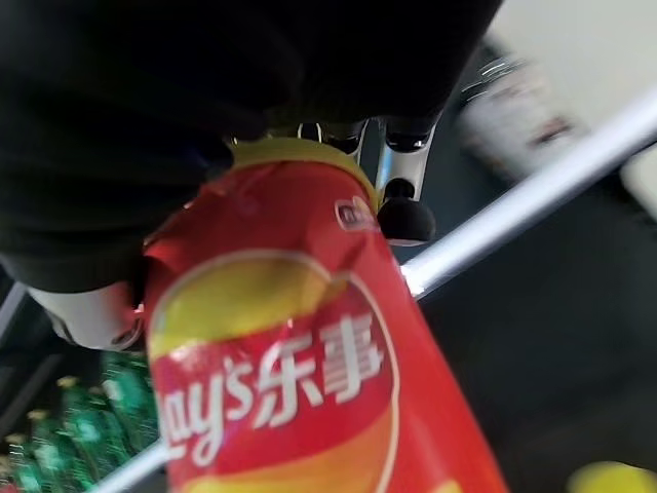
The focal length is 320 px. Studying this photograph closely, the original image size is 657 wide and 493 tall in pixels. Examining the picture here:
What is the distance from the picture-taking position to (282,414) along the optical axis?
0.254ft

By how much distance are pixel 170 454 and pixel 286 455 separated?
30 millimetres

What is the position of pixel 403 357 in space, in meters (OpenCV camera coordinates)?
(0.022, 0.023, 0.080)

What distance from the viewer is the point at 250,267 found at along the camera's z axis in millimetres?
82

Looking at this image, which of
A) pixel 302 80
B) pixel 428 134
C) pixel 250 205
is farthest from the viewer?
pixel 428 134

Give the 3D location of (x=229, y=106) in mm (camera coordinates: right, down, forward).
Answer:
(-15, -28, 58)

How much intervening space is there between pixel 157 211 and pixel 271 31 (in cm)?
3.9

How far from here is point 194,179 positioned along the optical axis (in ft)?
0.214

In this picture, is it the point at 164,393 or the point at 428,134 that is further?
the point at 428,134

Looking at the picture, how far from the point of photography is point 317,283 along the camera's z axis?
0.077 m

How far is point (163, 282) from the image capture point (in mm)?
88

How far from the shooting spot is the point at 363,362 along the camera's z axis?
76mm

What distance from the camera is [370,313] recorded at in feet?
0.260

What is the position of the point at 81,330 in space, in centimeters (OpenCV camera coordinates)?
(-6.7, 1.9, 9.4)

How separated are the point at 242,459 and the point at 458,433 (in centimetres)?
5.7

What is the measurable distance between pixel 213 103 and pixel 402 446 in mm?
83

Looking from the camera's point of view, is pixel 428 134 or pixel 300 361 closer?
pixel 300 361

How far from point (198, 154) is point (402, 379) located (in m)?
0.067

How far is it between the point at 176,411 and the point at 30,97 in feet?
0.239

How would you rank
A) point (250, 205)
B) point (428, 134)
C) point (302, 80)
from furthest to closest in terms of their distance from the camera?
point (428, 134), point (250, 205), point (302, 80)

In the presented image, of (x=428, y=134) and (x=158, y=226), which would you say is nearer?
(x=158, y=226)

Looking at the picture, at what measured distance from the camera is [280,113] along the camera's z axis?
7.3 cm

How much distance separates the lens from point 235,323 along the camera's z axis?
0.078 meters
